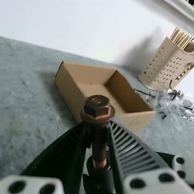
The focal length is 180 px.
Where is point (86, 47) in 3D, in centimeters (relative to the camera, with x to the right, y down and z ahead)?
(-3.2, -14.8, 54.0)

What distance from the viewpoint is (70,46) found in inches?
20.41

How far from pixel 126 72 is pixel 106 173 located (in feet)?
1.74

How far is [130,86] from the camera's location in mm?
424

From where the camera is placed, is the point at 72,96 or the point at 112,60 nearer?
the point at 72,96

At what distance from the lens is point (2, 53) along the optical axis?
37.4 centimetres

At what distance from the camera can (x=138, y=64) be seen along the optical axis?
2.247ft

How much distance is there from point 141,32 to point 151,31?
39 mm

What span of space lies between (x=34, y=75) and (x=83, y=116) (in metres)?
0.28

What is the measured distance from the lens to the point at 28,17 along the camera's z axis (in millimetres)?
420

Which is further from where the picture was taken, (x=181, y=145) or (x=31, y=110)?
(x=181, y=145)

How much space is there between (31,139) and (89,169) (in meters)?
0.15

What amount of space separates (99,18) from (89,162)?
0.44 metres

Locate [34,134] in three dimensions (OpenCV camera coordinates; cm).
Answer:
(-8.7, 5.2, 25.8)

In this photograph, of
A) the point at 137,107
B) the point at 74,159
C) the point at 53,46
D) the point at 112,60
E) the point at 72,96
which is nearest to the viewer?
the point at 74,159

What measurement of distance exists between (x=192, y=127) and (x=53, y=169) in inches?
21.48

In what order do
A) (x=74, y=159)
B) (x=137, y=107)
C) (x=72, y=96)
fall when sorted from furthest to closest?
(x=137, y=107) → (x=72, y=96) → (x=74, y=159)

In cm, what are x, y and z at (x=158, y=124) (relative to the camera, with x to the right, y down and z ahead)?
(15.2, 6.9, 44.7)

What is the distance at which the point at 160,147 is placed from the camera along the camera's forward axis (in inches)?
14.85

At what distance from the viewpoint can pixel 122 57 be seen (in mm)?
626

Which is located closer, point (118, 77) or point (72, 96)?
point (72, 96)

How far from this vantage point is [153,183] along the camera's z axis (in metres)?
0.07

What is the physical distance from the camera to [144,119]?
0.36 metres
